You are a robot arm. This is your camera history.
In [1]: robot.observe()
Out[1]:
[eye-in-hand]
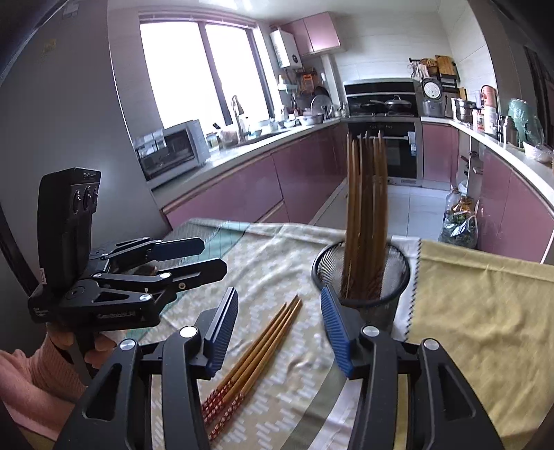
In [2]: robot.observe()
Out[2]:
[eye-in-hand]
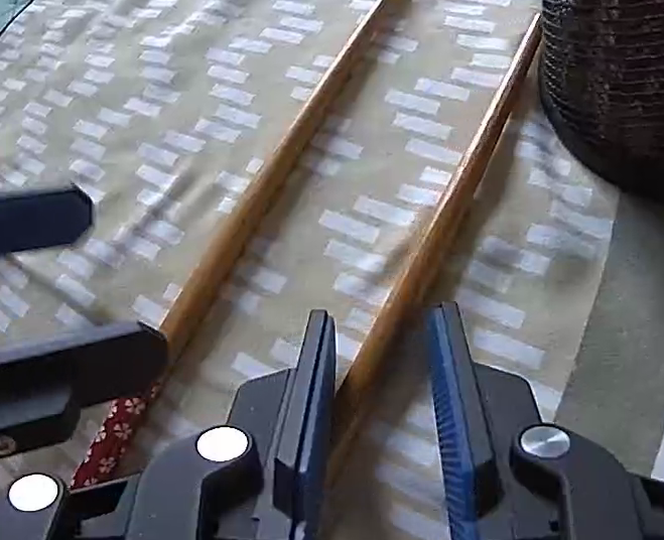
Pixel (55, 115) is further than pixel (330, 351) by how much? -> 90 millimetres
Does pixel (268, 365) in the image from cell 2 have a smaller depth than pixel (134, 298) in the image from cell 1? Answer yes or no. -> no
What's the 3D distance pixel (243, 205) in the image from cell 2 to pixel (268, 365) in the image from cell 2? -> 43 millimetres
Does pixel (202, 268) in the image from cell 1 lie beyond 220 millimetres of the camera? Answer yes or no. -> no
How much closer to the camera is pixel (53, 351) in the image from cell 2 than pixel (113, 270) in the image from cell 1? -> 42 millimetres
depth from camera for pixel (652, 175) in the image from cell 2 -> 128 millimetres
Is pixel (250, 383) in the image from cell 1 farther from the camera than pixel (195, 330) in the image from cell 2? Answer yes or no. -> yes
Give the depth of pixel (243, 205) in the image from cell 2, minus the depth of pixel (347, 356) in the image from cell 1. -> 90 millimetres
